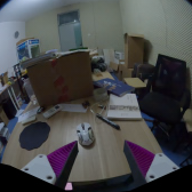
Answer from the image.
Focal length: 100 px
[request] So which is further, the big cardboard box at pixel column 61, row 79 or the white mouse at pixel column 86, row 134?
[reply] The big cardboard box
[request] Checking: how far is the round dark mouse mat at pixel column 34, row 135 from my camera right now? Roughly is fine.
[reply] 427 mm
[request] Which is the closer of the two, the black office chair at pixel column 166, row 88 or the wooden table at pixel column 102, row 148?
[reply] The wooden table
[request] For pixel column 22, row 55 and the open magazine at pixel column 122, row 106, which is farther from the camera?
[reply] Pixel column 22, row 55
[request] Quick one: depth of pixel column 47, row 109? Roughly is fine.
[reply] 634 mm
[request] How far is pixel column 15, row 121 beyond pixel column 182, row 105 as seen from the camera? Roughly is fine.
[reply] 713 mm
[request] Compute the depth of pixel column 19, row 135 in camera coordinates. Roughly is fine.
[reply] 424 mm
